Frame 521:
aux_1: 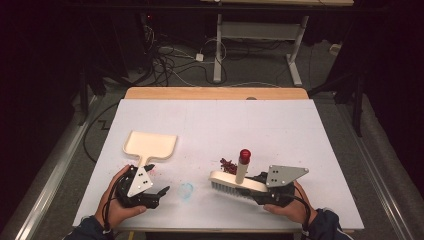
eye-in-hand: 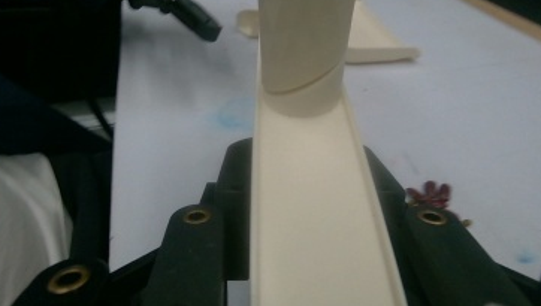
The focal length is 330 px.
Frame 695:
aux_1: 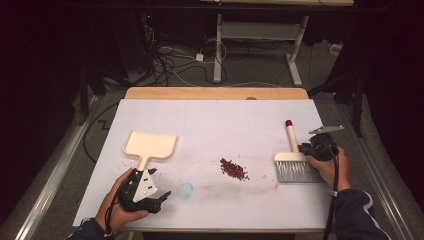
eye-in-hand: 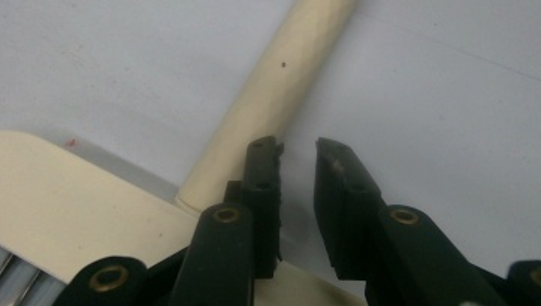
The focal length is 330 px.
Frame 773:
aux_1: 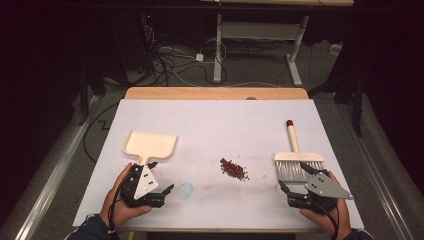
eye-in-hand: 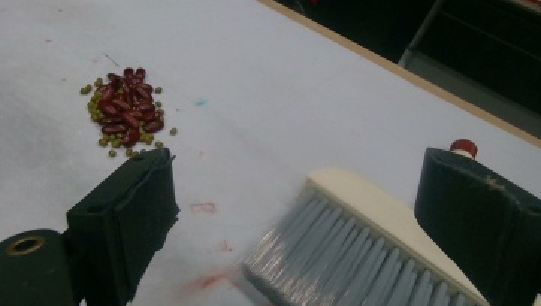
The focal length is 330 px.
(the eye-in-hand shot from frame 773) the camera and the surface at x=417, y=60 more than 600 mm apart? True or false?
True.
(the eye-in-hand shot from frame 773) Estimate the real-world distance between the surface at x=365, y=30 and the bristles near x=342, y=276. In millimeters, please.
1790
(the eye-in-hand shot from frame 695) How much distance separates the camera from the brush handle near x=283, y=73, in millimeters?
118
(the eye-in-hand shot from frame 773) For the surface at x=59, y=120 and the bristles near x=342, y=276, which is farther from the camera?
surface at x=59, y=120
